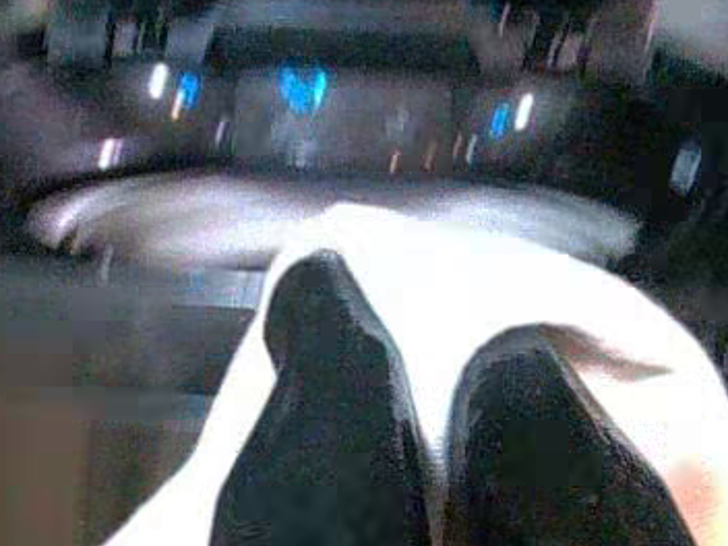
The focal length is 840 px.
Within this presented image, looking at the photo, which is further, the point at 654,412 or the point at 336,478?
the point at 654,412

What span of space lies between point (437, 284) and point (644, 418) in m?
0.028

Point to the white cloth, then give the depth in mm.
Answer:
(588, 319), 90 mm

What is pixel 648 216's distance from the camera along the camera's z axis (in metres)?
0.568

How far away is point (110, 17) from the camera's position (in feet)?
2.144

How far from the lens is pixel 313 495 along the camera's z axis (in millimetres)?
63

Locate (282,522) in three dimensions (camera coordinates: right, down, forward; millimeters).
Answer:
(-6, 18, 62)

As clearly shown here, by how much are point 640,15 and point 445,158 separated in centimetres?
18.6

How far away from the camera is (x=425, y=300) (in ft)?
0.284

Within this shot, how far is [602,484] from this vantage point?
0.213 feet

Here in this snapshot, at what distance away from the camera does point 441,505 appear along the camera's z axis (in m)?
0.077

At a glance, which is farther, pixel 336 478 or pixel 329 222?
pixel 329 222

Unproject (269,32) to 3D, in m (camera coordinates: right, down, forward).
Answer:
(-0.075, -0.192, 0.658)

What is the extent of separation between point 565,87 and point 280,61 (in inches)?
8.98

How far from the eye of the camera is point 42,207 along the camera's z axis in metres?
0.616

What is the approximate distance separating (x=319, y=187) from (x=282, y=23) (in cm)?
13.9

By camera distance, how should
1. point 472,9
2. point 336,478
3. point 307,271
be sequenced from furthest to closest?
point 472,9, point 307,271, point 336,478

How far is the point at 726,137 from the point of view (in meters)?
0.525
